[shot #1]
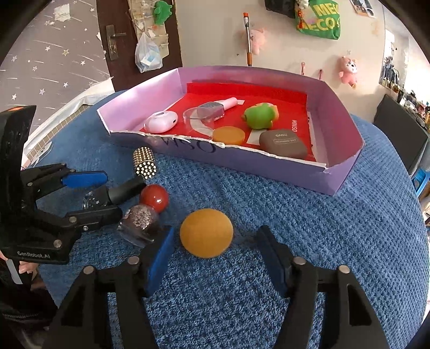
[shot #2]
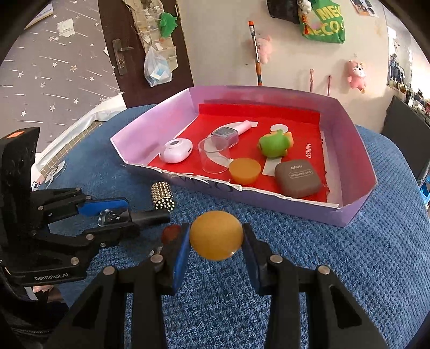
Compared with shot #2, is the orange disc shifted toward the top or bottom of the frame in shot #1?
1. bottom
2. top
1.

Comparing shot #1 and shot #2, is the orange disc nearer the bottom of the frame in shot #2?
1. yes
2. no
2.

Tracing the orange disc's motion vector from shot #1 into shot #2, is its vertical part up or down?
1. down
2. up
2.

